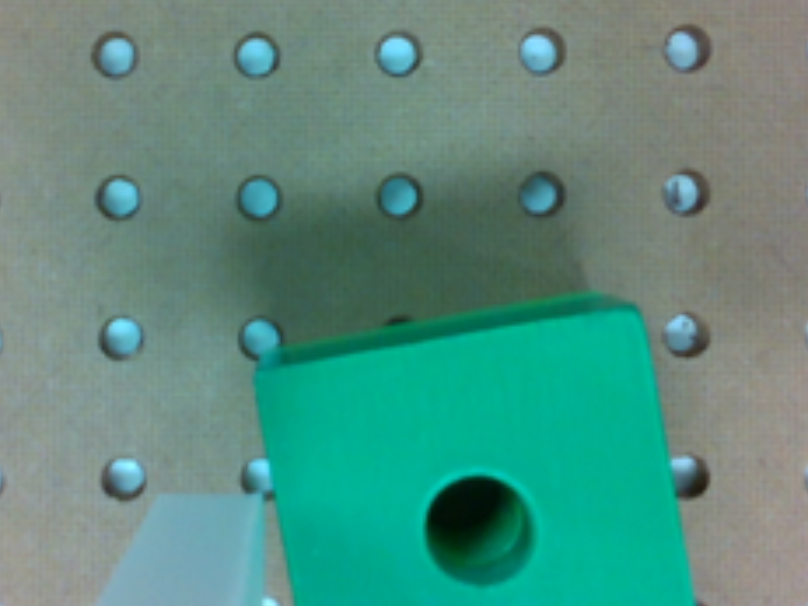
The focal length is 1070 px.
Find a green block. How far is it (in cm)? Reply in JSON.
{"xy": [480, 516], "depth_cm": 17.8}
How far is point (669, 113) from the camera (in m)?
0.19
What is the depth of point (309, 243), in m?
0.19
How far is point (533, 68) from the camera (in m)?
0.19
